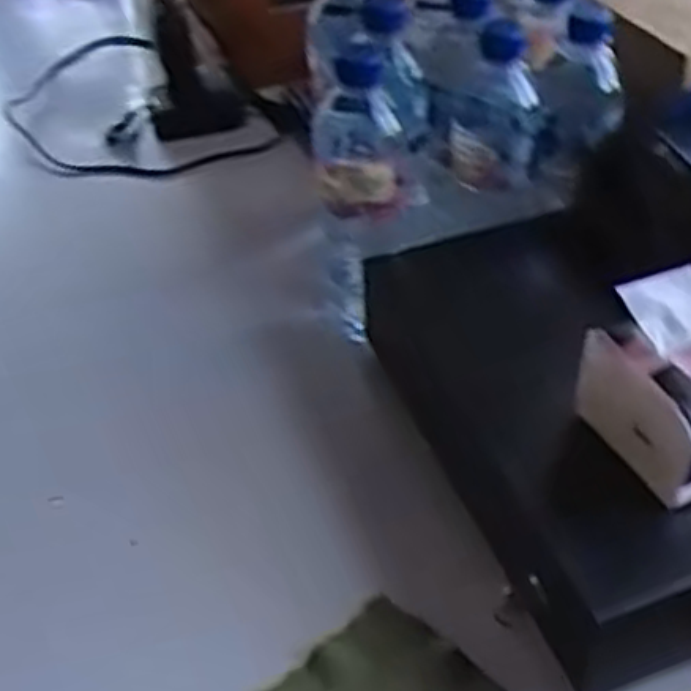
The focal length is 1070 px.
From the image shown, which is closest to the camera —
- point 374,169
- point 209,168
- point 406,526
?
point 374,169

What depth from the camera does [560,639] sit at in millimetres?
607

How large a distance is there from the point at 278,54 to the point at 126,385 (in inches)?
17.12

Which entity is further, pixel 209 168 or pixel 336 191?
pixel 209 168

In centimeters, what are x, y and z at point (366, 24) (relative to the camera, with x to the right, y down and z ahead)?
(1.9, -23.8, 81.6)

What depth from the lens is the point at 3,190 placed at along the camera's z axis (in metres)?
1.03

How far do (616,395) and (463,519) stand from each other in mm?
260

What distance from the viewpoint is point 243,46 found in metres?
1.13

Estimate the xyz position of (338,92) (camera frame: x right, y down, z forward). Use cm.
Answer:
(-0.2, -16.5, 71.8)

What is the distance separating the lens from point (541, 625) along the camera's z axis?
0.61 m

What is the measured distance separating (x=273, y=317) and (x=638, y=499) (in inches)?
14.87

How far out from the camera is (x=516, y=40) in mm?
726

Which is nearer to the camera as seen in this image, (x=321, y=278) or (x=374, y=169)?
(x=374, y=169)

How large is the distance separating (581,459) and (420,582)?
26.2 cm

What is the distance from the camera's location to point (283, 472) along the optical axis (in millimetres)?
824

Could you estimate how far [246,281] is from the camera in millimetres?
893

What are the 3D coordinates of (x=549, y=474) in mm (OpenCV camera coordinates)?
(126, 80, 645)

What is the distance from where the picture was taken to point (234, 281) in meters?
0.90

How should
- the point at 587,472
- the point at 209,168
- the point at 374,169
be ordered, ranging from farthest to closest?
the point at 209,168 > the point at 374,169 > the point at 587,472

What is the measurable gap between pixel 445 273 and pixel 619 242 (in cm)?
12.5

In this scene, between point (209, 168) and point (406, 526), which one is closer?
point (406, 526)

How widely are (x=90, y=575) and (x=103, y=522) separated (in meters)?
0.05

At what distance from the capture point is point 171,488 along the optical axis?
0.83 metres
